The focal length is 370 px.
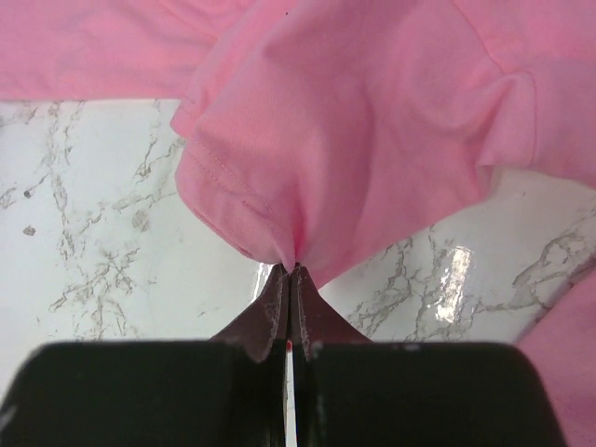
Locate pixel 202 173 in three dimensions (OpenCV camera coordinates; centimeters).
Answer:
(-4.0, -2.2, 15.6)

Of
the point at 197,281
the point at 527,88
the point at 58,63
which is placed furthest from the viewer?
the point at 58,63

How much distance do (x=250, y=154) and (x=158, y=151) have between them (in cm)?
9.0

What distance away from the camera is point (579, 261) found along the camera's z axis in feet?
0.51

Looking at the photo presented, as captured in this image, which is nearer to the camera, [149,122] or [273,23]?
[273,23]

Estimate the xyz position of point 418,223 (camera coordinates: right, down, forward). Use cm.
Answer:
(5.8, -0.1, 17.3)

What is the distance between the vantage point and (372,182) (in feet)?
0.56

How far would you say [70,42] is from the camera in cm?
22.5

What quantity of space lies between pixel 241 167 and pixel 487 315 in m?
0.13

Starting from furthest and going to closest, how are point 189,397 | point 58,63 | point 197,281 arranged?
point 58,63
point 197,281
point 189,397

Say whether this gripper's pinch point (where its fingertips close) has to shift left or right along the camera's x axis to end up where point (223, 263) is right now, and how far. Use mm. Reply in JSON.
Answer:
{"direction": "left", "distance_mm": 39}

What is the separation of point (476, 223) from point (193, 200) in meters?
0.13

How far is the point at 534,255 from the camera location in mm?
161

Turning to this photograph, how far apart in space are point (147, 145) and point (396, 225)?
5.95 inches

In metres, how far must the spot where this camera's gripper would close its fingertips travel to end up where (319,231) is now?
0.02

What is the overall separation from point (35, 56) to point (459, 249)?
28.2cm

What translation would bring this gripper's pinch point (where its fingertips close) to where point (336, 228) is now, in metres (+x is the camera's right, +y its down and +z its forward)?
(0.020, -0.019, 0.014)

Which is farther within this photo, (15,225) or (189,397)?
(15,225)

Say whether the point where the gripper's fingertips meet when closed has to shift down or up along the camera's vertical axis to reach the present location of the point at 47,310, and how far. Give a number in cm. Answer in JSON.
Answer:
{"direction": "down", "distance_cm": 3.8}

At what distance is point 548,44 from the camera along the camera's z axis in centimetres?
14.7

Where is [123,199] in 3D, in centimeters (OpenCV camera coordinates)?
(-10.7, -1.5, 22.4)

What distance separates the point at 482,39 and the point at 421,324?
13.1cm

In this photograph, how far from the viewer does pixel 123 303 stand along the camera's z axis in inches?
8.95

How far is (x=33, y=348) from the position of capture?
9.91 inches

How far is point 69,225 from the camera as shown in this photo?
0.24 metres

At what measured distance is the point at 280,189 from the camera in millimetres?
152

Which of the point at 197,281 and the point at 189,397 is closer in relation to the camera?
the point at 189,397
